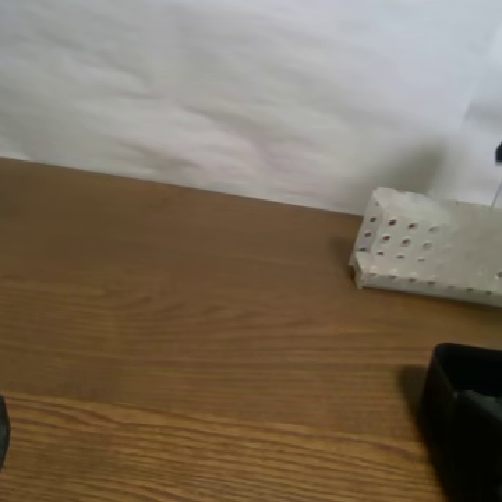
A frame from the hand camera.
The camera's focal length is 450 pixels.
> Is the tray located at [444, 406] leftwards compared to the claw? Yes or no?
no
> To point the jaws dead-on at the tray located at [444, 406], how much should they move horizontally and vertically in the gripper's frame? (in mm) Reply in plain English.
The sideways and vertical offset from the gripper's axis to the tray located at [444, 406] is 143 millimeters right and 164 millimeters down.
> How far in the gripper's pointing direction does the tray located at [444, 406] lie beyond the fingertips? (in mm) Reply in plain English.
173 millimeters forward.
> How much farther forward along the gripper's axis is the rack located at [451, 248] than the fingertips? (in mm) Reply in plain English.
I'd say 362 millimeters.
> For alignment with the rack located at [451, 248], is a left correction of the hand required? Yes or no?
no
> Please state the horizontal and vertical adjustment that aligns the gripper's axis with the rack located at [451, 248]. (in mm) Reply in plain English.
It's 211 millimeters right and 131 millimeters down in the gripper's frame.
